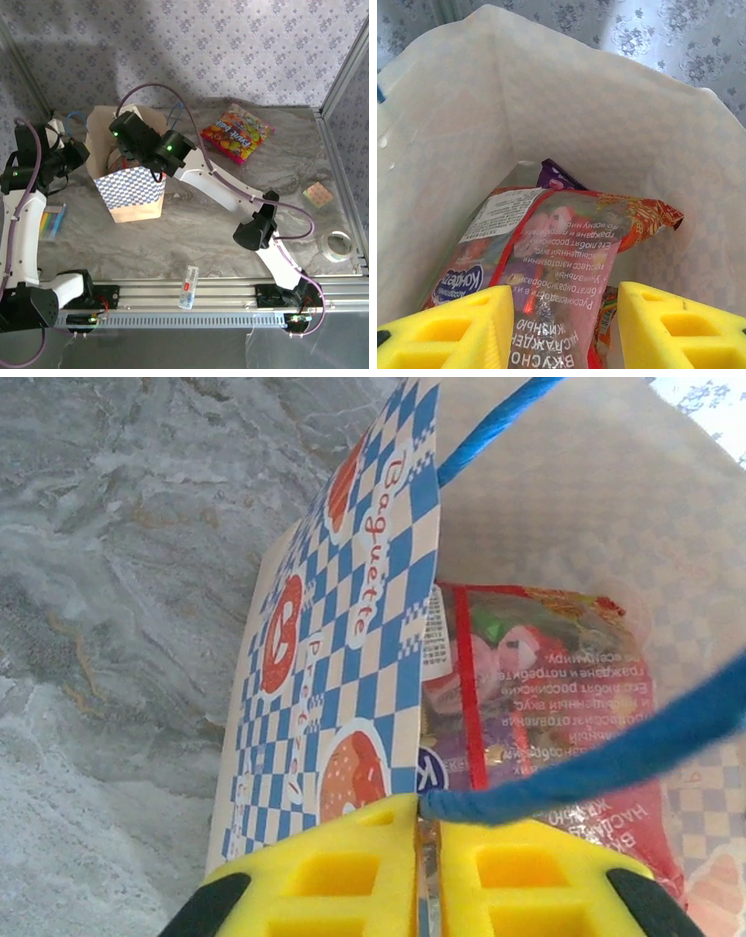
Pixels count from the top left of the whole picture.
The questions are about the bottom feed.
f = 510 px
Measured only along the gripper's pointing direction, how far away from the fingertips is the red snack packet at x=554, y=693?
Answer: 13.7 centimeters.
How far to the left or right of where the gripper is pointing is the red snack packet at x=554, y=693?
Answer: Right by 6.2 centimeters.
